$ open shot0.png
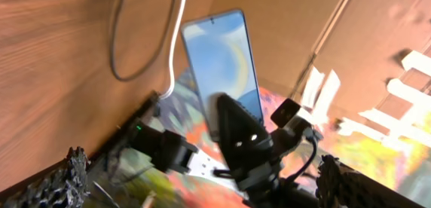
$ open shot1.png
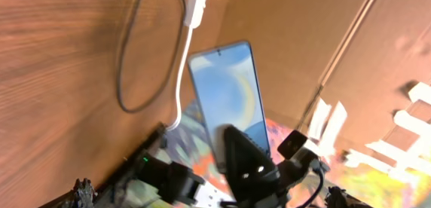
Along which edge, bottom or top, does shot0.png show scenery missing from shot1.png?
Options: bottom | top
bottom
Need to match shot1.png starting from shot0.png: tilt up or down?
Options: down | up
up
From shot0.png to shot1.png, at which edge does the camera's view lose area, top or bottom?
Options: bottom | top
bottom
